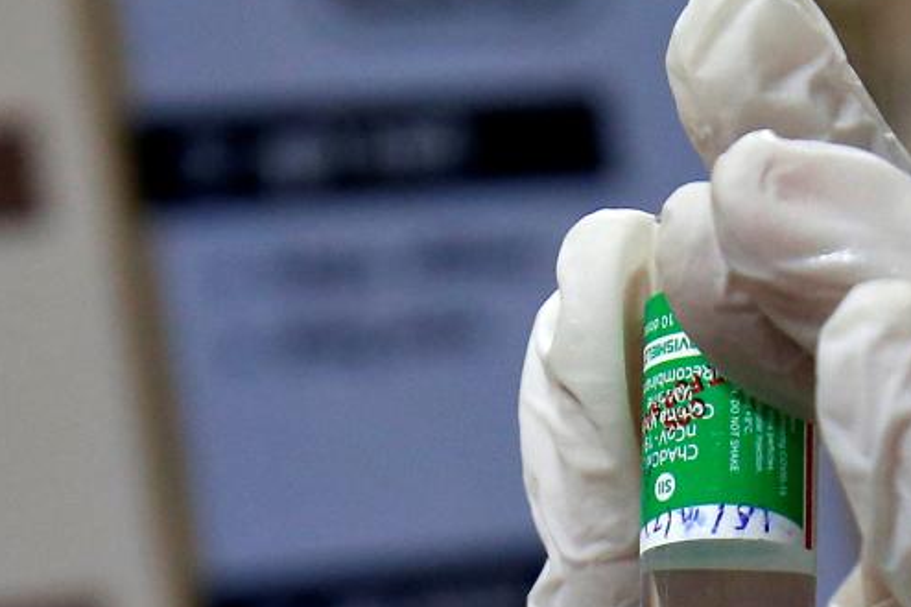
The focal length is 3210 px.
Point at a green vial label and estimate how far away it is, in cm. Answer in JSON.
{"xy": [714, 451], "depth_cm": 37.9}
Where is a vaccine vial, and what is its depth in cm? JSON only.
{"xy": [723, 563], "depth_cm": 38.6}
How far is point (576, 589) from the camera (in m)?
0.430
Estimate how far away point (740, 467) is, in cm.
37.8
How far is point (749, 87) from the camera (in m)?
0.404
